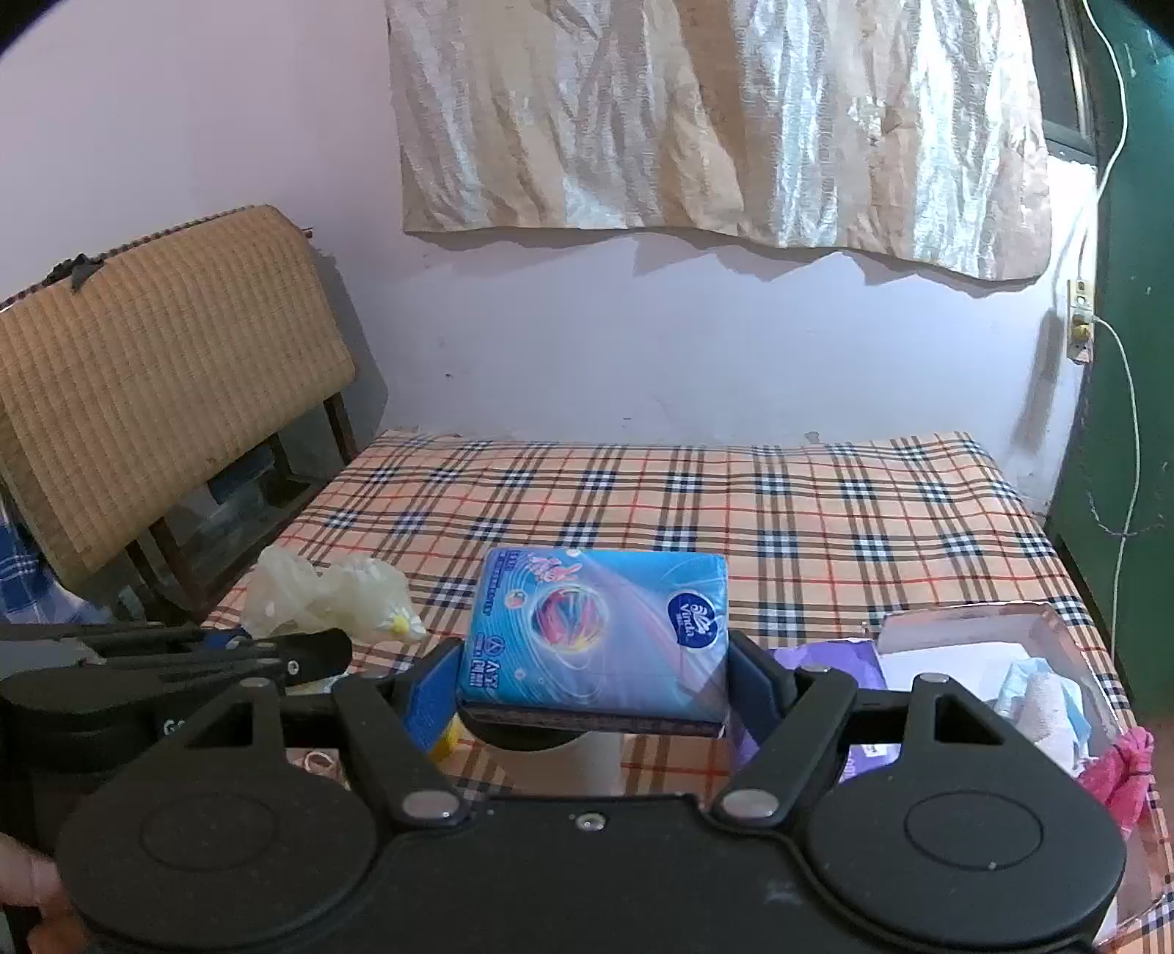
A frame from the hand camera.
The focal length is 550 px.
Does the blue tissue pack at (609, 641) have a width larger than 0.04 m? Yes.
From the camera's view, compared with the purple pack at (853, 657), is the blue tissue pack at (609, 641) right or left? Left.
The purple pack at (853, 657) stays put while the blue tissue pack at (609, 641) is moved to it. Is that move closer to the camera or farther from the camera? Farther.
